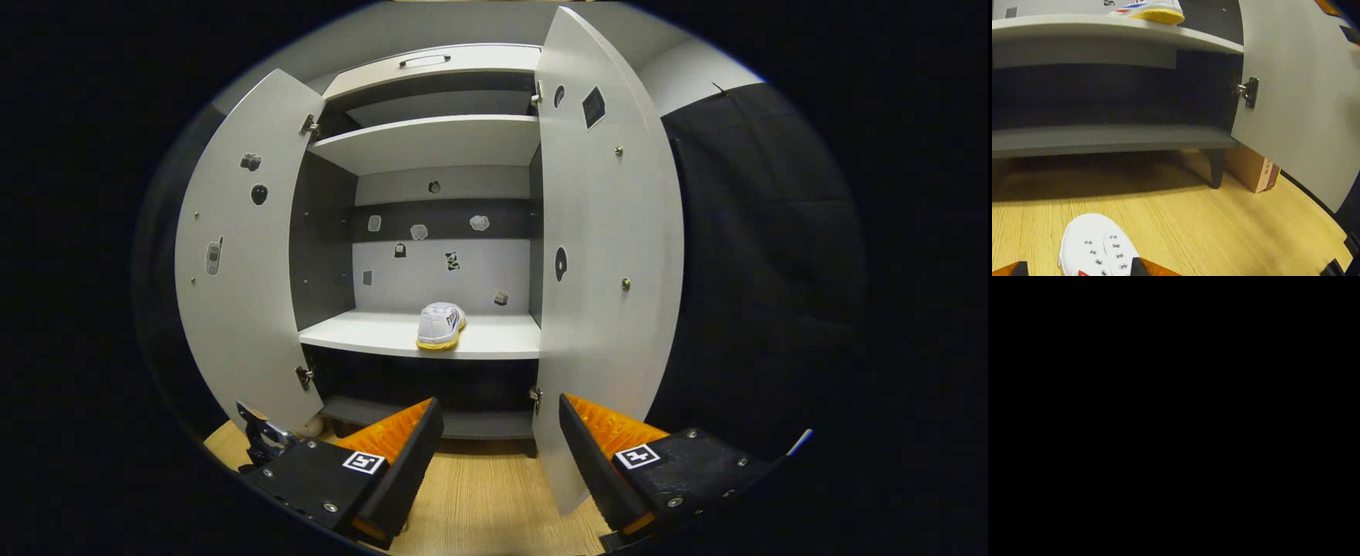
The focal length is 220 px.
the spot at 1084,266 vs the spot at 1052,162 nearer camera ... The spot at 1084,266
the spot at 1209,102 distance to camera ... 480 millimeters
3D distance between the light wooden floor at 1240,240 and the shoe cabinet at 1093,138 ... 304 millimeters
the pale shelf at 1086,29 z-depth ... 253 millimeters
